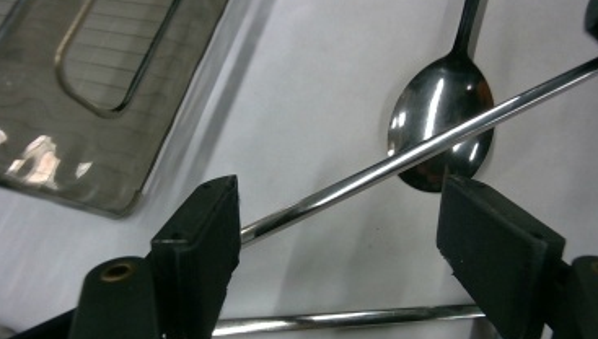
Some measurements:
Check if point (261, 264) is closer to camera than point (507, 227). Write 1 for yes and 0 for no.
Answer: 0
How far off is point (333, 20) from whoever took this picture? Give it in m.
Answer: Approx. 0.168 meters.
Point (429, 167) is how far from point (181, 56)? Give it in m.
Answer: Approx. 0.116 meters.
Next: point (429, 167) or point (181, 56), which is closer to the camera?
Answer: Point (429, 167).
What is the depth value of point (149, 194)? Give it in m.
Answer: Approx. 0.158 meters.
